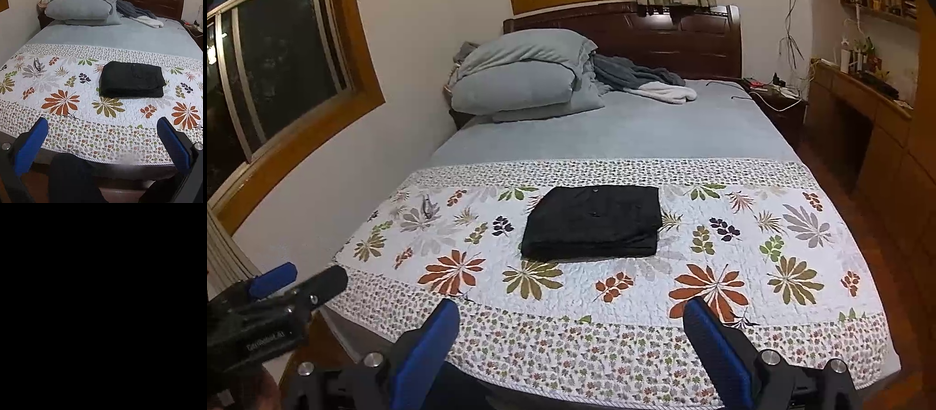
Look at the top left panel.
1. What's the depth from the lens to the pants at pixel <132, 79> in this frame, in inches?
25.5 inches
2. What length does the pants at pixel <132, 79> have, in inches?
13.4 inches
